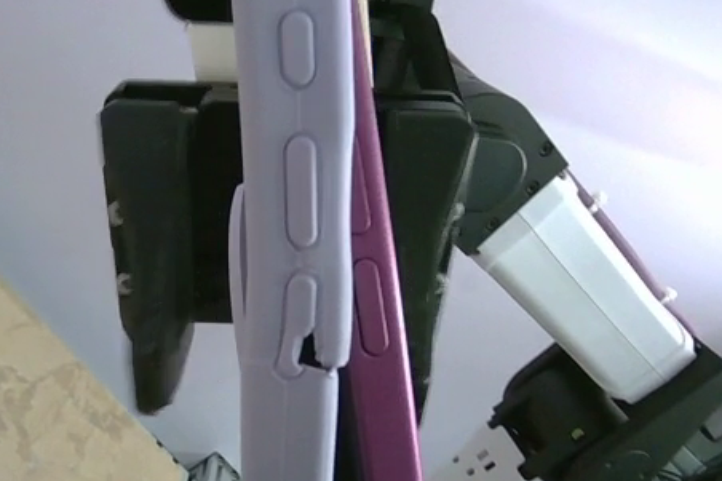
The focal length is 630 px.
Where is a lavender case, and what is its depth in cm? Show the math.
Pixel: (293, 266)
Endpoints: (236, 329), (351, 328)
Size in pixels = sqrt((351 - 236)**2 + (329 - 328)**2) = 115 px
Physical size ~ 1.3 cm
Depth = focal length * physical size / size in pixels = 630 * 1.3 / 115 = 7.1 cm
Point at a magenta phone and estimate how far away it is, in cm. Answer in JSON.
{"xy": [385, 425], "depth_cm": 8.5}
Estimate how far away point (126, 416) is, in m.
0.710
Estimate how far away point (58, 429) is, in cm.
58.9
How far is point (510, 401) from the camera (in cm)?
44.9
